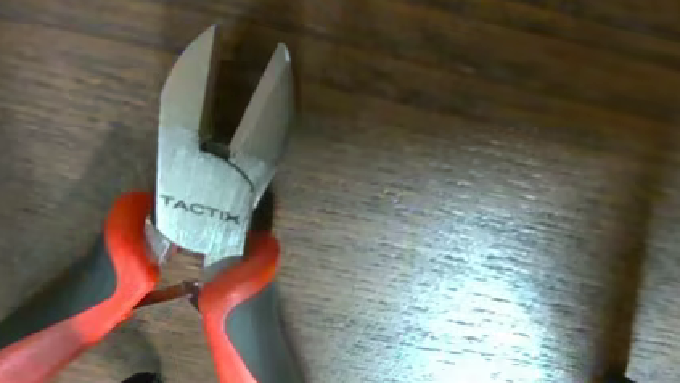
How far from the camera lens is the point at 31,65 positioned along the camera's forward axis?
0.238 ft

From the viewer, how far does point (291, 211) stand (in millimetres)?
79

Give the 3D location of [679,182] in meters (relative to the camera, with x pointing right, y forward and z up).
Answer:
(0.048, 0.071, 0.001)

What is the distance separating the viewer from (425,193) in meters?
0.076

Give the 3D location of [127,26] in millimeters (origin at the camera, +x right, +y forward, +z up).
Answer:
(-27, 69, 21)

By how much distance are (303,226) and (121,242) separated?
0.025 m

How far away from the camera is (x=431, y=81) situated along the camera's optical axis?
6.8 centimetres

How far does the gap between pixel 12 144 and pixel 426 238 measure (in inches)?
2.46

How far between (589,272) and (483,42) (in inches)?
1.61

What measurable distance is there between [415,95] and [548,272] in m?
0.036

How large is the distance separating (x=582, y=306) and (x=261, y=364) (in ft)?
0.173

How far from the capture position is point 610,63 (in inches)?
2.53

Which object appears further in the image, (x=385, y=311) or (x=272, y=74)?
(x=385, y=311)

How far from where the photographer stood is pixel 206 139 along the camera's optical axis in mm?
66

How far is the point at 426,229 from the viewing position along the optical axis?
3.09 inches

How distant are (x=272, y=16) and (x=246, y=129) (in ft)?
0.048

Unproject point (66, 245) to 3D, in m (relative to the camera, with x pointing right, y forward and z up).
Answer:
(-0.044, 0.087, -0.009)

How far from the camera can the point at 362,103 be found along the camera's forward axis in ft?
0.230

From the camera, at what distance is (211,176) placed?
0.066 metres

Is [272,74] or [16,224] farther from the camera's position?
[16,224]
